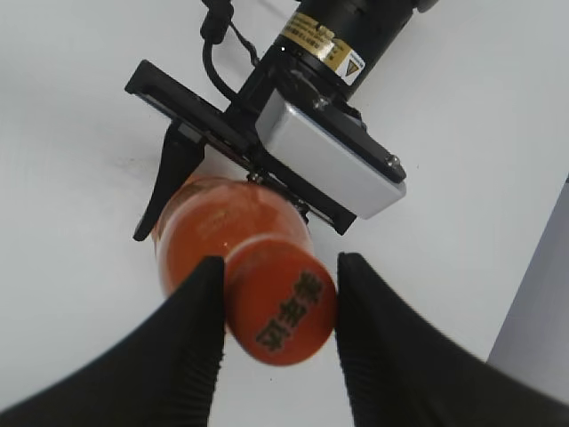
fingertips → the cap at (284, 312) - 1.1 cm.
